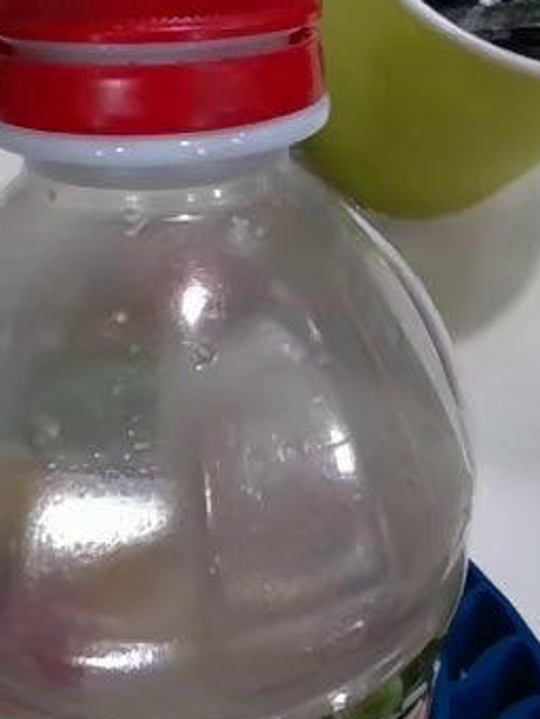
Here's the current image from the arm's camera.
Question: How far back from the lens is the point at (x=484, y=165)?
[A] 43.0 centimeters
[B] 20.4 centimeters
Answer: [A] 43.0 centimeters

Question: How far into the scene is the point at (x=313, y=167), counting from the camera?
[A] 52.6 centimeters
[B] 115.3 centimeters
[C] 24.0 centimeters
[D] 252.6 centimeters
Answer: [A] 52.6 centimeters

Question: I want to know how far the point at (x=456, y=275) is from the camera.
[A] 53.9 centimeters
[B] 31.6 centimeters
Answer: [A] 53.9 centimeters

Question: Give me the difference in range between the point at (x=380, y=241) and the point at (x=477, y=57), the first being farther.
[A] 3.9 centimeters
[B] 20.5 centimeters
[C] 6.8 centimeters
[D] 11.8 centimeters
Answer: [B] 20.5 centimeters

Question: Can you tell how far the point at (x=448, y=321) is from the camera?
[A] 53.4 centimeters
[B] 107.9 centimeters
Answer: [A] 53.4 centimeters

